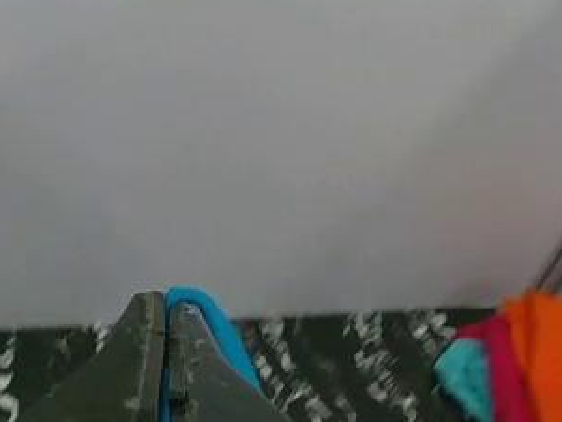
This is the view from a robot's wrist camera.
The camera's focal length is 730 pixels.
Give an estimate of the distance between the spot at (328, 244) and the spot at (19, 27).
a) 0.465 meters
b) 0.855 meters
a
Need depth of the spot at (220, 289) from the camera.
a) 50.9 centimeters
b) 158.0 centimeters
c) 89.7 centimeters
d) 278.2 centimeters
c
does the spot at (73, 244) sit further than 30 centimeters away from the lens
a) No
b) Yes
b
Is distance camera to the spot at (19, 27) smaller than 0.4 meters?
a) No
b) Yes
a
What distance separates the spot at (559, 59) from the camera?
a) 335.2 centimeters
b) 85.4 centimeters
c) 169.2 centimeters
b
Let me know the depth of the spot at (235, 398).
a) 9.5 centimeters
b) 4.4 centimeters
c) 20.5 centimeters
a
